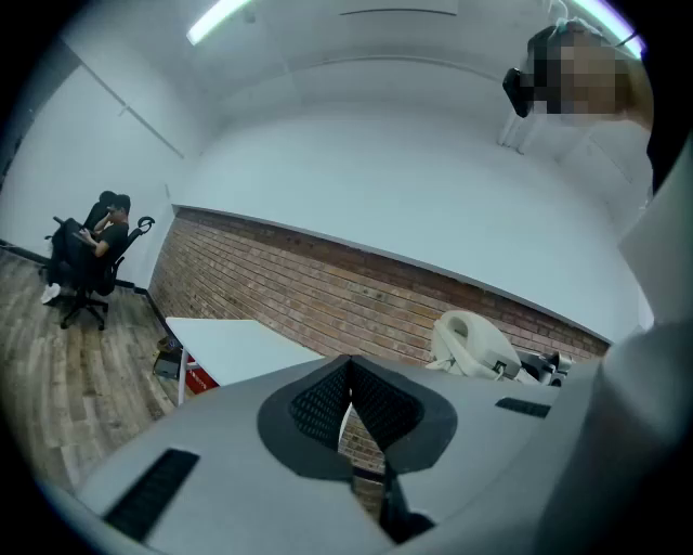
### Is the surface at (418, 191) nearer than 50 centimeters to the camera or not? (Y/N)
N

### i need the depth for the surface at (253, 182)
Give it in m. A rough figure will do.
1.15 meters

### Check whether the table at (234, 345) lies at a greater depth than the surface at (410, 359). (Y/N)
N

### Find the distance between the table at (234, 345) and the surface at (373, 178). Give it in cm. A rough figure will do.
115 centimeters

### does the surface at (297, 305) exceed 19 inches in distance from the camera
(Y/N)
Y

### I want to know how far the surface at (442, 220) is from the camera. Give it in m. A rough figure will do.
0.78 meters

